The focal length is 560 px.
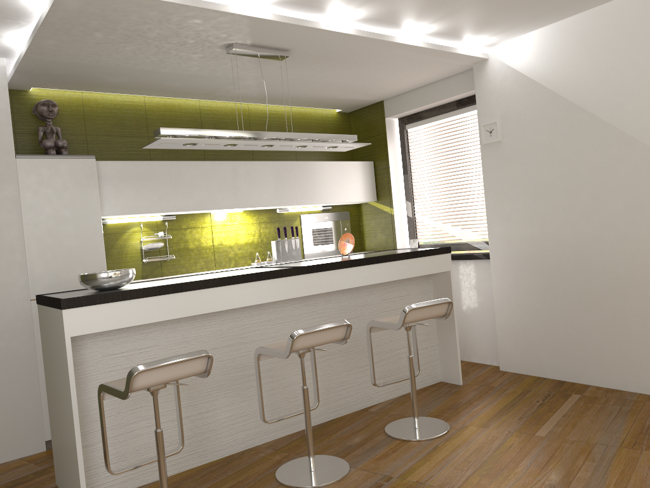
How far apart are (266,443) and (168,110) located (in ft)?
10.0

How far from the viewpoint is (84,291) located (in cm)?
332

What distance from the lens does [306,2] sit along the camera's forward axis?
3.45m

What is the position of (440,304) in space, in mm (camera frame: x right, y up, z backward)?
(727, -383, -3552)

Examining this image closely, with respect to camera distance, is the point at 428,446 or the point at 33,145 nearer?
the point at 428,446

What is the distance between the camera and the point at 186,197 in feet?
15.8

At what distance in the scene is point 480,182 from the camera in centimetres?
527

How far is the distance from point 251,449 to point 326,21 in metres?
2.86

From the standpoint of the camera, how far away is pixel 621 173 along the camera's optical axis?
13.0ft

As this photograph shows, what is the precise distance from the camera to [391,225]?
236 inches

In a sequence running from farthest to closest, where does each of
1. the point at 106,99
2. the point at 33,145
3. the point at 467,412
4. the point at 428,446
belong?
1. the point at 106,99
2. the point at 33,145
3. the point at 467,412
4. the point at 428,446

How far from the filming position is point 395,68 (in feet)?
15.7

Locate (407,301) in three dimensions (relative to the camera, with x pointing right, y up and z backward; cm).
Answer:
(66, -46, -455)

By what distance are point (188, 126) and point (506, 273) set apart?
3129mm

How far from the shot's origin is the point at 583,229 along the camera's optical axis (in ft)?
13.8

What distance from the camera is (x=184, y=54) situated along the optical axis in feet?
12.9

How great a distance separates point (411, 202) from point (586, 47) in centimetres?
234

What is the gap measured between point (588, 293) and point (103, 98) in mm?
4195

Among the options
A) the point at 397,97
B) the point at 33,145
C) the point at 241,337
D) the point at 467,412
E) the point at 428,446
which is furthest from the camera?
the point at 397,97

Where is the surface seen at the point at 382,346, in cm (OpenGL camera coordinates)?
(45, -80, -437)

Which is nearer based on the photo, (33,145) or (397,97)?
(33,145)

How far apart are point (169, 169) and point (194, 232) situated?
0.70 m

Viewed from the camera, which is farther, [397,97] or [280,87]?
[397,97]
